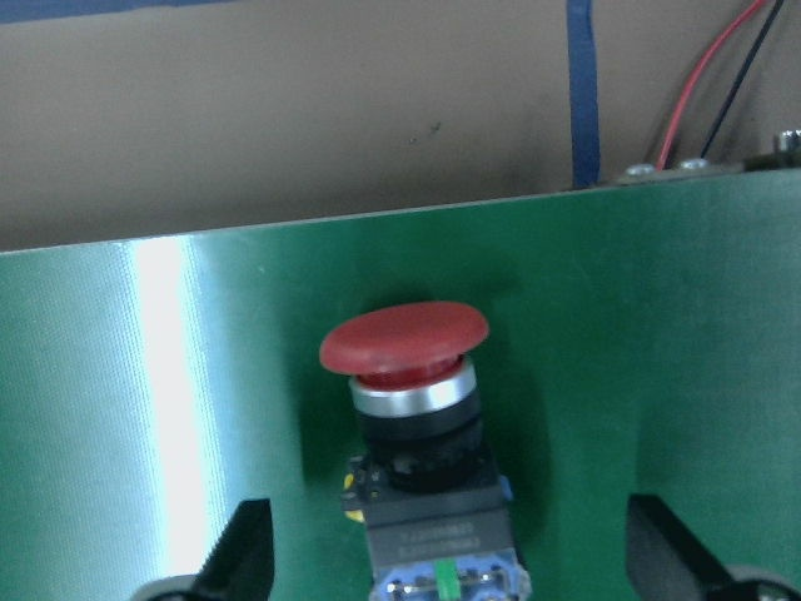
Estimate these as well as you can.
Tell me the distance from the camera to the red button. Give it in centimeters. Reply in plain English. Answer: 13.3 cm from the camera.
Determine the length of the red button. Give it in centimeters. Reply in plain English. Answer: 4.1 cm, roughly.
